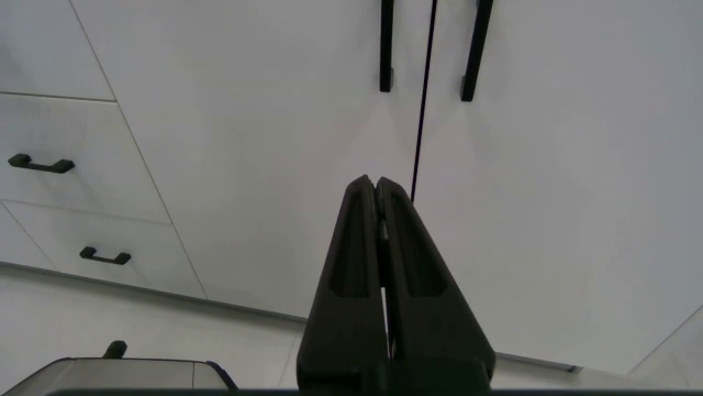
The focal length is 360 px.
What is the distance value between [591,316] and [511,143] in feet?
1.090

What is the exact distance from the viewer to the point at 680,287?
457mm

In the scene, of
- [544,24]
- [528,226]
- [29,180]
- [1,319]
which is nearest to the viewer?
[544,24]

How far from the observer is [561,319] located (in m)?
0.546

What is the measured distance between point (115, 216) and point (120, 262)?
0.376 feet

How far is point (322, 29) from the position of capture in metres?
0.345

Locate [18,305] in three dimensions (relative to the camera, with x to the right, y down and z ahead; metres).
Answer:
(-0.800, 0.243, 0.851)

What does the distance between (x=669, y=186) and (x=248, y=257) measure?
57.4 cm

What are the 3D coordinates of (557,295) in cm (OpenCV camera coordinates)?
(29.9, 13.3, 51.4)

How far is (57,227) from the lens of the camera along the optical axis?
2.231ft

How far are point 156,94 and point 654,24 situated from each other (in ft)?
1.672

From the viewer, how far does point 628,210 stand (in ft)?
1.311

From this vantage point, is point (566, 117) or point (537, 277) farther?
point (537, 277)

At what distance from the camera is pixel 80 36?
1.335ft

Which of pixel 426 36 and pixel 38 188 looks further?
pixel 38 188

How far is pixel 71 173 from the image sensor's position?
568mm

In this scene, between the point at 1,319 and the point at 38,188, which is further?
the point at 1,319

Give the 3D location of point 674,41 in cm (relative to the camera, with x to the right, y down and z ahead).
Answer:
(26.8, -13.5, 29.0)

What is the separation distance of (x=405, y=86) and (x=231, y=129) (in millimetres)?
225

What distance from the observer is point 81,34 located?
404mm

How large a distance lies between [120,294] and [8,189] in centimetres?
33.5

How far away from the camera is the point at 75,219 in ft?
2.133

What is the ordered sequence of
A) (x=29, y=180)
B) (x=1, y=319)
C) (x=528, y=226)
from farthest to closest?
(x=1, y=319) > (x=29, y=180) > (x=528, y=226)
